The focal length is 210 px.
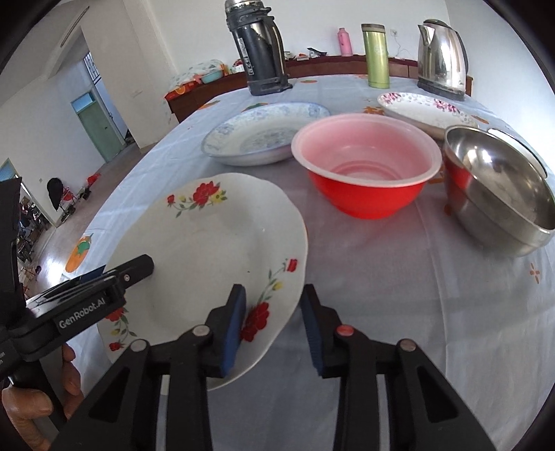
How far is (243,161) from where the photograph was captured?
21.7 cm

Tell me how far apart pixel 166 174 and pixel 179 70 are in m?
3.021

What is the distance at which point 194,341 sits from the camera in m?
0.070

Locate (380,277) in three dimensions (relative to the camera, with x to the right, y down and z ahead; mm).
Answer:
(70, 26, 122)

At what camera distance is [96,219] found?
30.0cm

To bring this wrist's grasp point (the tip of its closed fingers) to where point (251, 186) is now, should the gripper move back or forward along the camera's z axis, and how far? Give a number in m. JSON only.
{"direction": "forward", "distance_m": 0.037}

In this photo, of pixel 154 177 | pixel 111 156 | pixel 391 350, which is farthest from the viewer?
pixel 111 156

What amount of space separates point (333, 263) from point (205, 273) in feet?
0.308

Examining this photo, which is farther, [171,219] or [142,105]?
[142,105]

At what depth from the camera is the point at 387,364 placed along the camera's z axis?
61 mm

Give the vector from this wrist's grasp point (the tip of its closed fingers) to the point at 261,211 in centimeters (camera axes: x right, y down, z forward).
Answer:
(-0.8, -5.6, 2.7)

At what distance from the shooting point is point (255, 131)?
29.5 cm

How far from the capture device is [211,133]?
278 millimetres

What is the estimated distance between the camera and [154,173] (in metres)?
0.323

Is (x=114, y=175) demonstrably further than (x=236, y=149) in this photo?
Yes

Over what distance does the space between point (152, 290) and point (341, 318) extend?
0.147 meters

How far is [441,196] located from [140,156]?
4.346m

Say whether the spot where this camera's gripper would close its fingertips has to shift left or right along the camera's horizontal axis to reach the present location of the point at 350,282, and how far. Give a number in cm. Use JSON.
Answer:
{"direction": "right", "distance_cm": 4.9}

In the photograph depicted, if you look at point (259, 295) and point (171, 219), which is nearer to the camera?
point (259, 295)

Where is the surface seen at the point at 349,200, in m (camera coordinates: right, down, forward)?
(0.050, -0.024, 0.129)

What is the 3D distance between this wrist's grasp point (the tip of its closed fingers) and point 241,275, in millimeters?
29

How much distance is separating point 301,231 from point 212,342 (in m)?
0.077

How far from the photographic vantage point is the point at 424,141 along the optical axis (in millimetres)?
124

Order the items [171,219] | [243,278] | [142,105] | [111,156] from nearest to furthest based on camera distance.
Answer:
[243,278]
[171,219]
[142,105]
[111,156]

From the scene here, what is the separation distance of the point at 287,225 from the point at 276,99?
1.440 ft

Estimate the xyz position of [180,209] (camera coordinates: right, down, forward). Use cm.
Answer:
(-8.7, -2.6, 18.8)

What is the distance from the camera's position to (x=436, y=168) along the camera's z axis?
0.099m
